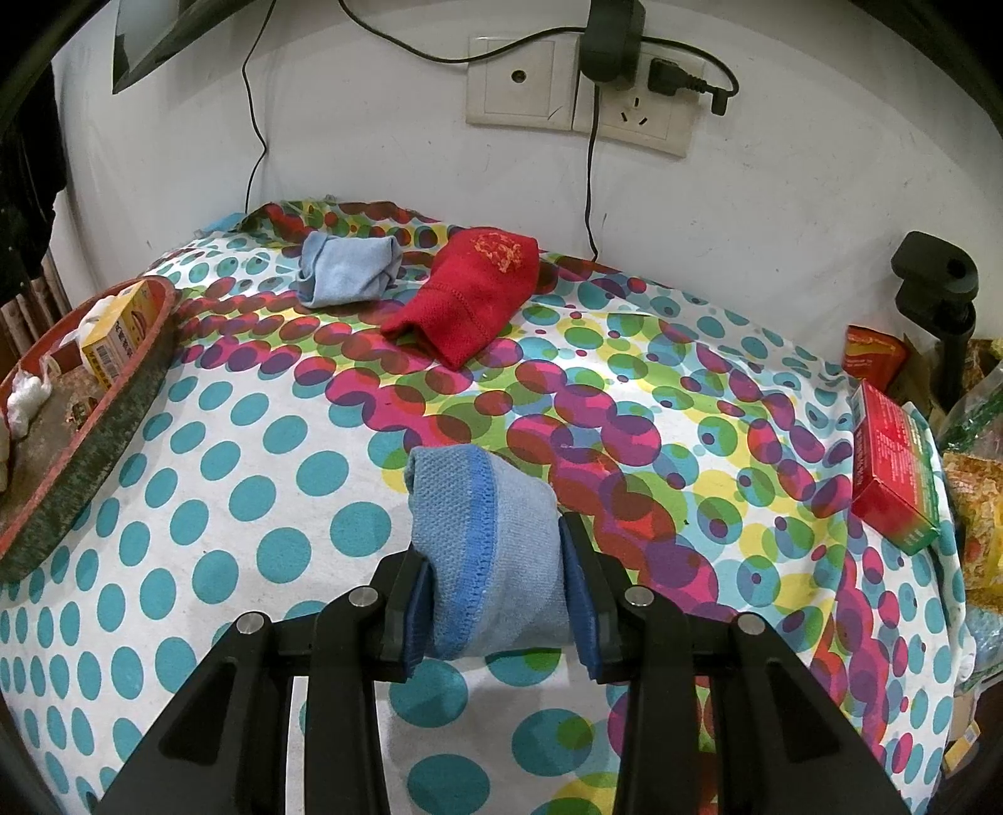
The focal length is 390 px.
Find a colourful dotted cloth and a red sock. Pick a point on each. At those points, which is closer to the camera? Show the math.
Colourful dotted cloth: pixel (698, 437), depth ≈ 17.9 cm
Red sock: pixel (486, 273), depth ≈ 20.5 cm
Depths: 17.9 < 20.5
Closer: colourful dotted cloth
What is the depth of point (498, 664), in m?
0.109
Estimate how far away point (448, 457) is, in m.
0.103
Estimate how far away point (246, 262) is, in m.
0.289
